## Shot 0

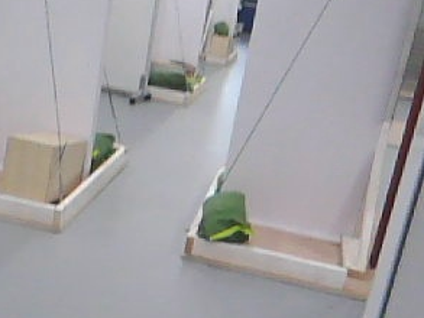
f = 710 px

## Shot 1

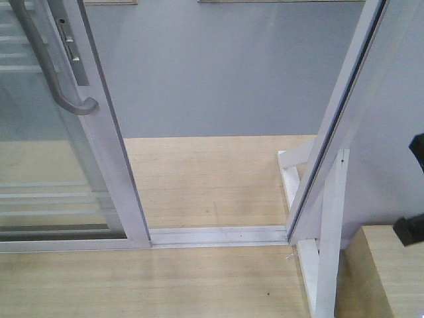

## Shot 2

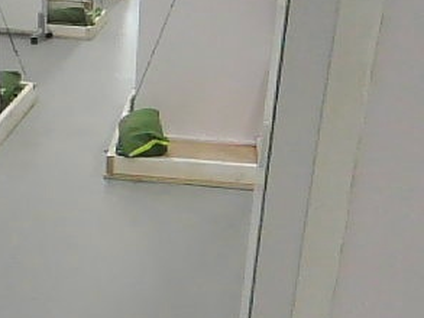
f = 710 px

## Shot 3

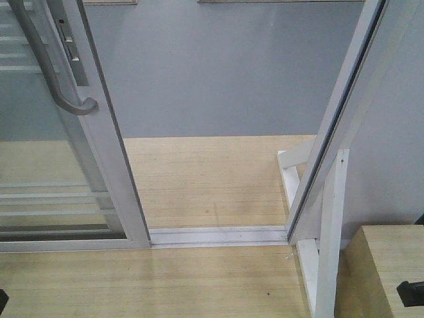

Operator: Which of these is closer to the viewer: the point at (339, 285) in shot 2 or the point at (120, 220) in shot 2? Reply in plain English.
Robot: The nearer to the camera, of the point at (339, 285) in shot 2 and the point at (120, 220) in shot 2, is the point at (339, 285) in shot 2.
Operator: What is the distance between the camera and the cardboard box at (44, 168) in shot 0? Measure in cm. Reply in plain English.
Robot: The distance between the lens and the cardboard box at (44, 168) in shot 0 is 284 cm.
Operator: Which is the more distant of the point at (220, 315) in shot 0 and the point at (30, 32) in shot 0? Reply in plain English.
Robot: Comparing the point at (220, 315) in shot 0 with the point at (30, 32) in shot 0, the object at greater depth is the point at (30, 32) in shot 0.
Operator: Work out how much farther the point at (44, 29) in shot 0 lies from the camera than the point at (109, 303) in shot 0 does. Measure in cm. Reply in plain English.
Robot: Compared with the point at (109, 303) in shot 0, the point at (44, 29) in shot 0 is farther from the lens by 86 cm.
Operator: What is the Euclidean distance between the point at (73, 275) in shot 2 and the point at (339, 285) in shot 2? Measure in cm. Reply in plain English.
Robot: The direct distance between the point at (73, 275) in shot 2 and the point at (339, 285) in shot 2 works out to 156 cm.
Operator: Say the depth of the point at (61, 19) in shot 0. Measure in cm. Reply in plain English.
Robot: The depth of the point at (61, 19) in shot 0 is 310 cm.
